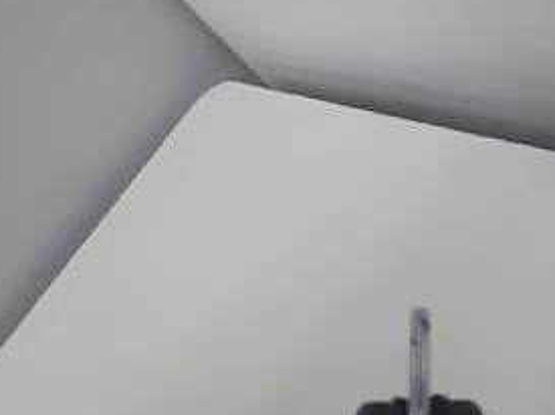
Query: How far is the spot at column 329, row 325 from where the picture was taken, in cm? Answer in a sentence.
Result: The camera sees the spot at column 329, row 325 at a depth of 48.9 centimetres.
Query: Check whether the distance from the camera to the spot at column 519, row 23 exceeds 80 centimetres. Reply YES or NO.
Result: NO.
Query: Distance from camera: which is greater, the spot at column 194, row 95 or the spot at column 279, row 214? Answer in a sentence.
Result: Comparing how far the spot at column 194, row 95 and the spot at column 279, row 214 are from the camera, the farther is the spot at column 194, row 95.
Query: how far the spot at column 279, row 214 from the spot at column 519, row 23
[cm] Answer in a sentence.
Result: Going straight from the spot at column 279, row 214 to the spot at column 519, row 23 covers 20.2 centimetres.
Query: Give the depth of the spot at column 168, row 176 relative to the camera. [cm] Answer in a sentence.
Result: The camera is separated from the spot at column 168, row 176 by 73.1 centimetres.
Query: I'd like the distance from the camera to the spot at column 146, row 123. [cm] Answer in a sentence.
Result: The camera is separated from the spot at column 146, row 123 by 77.6 centimetres.
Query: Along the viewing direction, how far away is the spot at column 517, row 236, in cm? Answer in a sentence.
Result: The camera is separated from the spot at column 517, row 236 by 43.2 centimetres.
